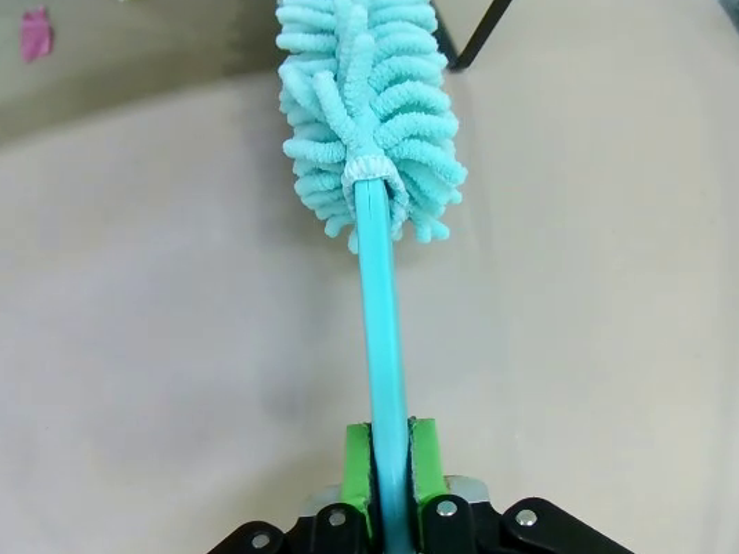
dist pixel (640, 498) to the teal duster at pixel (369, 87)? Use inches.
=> 11.2 inches
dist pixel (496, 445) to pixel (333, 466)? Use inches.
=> 3.4 inches
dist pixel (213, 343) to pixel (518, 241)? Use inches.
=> 6.9 inches
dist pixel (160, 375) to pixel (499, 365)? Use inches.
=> 6.8 inches
